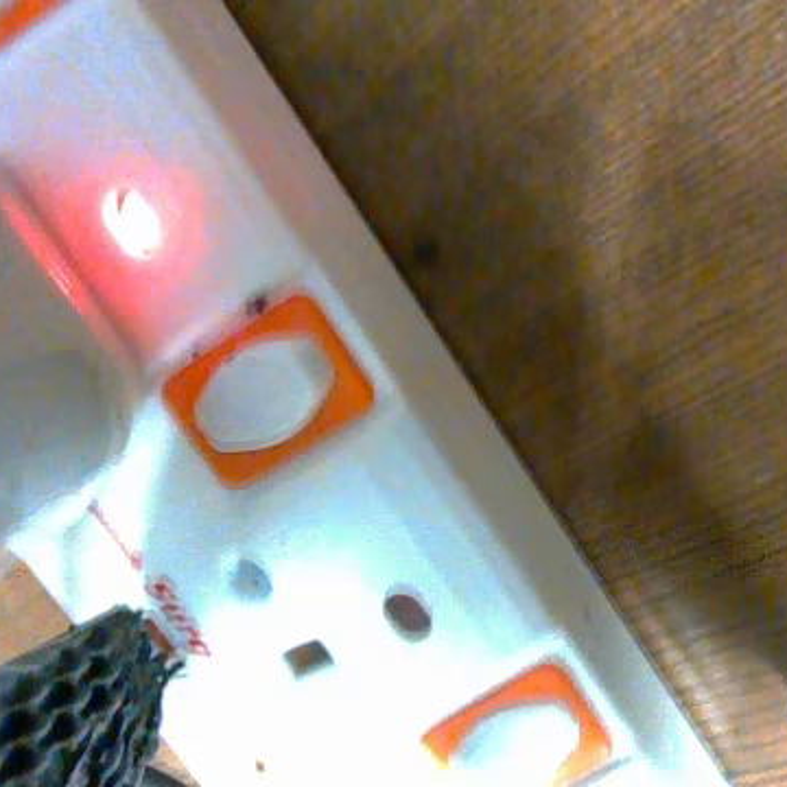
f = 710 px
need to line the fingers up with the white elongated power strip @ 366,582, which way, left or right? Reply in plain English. Compared with the jaws, the white elongated power strip @ 366,582 is off to the left.
